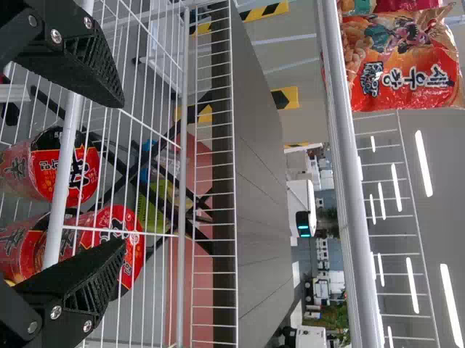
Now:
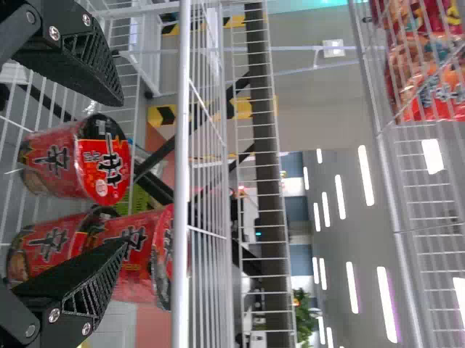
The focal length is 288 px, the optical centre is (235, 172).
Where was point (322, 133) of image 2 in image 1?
[374, 118]
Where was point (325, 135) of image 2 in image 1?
[377, 121]
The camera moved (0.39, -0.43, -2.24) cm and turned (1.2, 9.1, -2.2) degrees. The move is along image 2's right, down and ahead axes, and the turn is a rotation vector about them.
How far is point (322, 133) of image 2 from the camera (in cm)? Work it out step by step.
Match in image 1: (374, 118)
Lens distortion: small
With the camera's turn undone = (374, 118) rotated by (-1.2, -9.1, 2.2) degrees = (323, 131)
Disparity in y = 131 - 133 = -2 px, too small to triangulate
Depth by eye ≈ 201.2 cm
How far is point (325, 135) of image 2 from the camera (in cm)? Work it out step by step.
Match in image 1: (377, 121)
Lens distortion: small
With the camera's turn undone = (377, 121) rotated by (-1.2, -9.1, 2.2) degrees = (325, 134)
Disparity in y = 134 - 135 = -1 px, too small to triangulate
Depth by eye ≈ 205.1 cm
